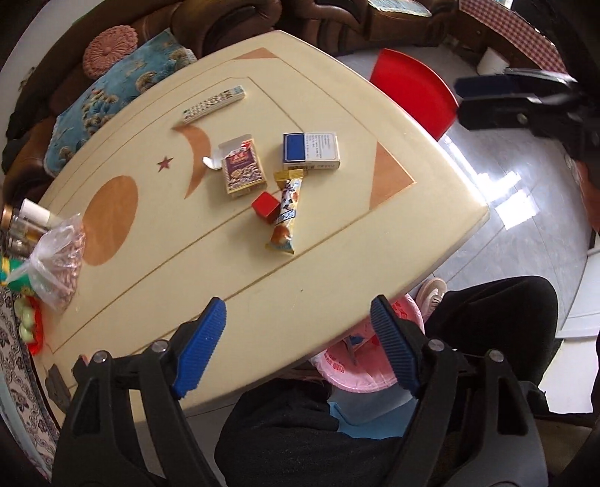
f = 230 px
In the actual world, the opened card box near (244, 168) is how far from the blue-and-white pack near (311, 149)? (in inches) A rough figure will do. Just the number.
4
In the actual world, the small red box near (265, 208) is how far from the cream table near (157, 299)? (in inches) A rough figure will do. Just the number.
9
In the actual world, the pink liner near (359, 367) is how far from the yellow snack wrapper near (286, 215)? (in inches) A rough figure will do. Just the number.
20
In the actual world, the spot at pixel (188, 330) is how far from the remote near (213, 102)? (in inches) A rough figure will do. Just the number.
18
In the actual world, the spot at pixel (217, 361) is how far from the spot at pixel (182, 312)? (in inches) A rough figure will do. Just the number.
3
